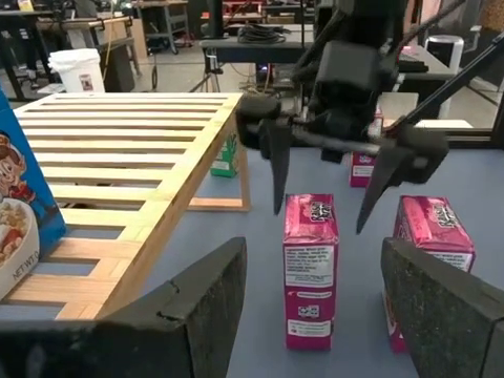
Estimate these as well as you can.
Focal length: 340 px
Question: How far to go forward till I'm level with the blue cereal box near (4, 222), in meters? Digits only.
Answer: 0.030

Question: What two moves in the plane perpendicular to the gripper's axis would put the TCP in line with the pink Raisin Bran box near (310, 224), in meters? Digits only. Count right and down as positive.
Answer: 0.009, 0.057

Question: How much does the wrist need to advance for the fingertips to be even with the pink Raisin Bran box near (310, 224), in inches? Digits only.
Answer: 5.6

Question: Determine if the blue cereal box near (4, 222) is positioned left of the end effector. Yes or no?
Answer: yes

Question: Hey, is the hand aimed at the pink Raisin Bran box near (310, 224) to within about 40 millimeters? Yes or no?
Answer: no

